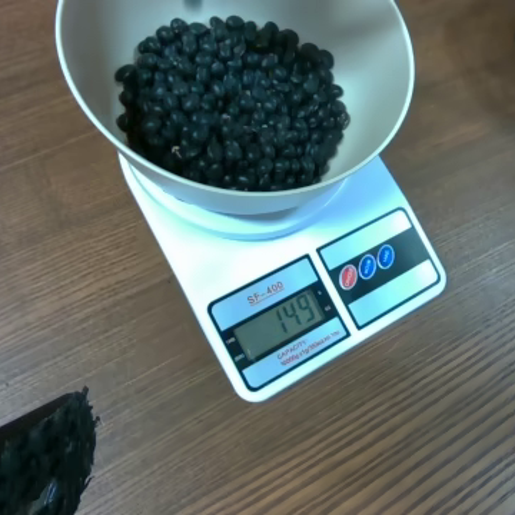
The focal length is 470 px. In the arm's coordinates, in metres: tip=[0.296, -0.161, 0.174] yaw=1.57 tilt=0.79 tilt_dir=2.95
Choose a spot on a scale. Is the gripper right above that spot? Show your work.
Scale: pixel (316, 292)
Going straight down, the gripper lands at: (258, 414)
Offset right in the picture ~ 0.029 m
Offset up in the picture ~ 0.069 m
Picture right, in the arm's axes = (cos(yaw), sin(yaw)) = (cos(1.57), sin(1.57)) = (0.001, 1.000)
Picture up, in the arm's axes = (-sin(yaw), cos(yaw)) = (-1.000, 0.001)
Move = offset right * picture right + offset up * picture up = 0.029 * (0.001, 1.000) + 0.069 * (-1.000, 0.001) = (-0.069, 0.029) m
Target = tip + move = (0.296, -0.161) + (-0.069, 0.029) = (0.227, -0.132) m
Length of the move = sqrt((-0.069)**2 + 0.029**2) = 0.075 m
Lined up (within 0.02 m)? 0.075 >= 0.02, so no
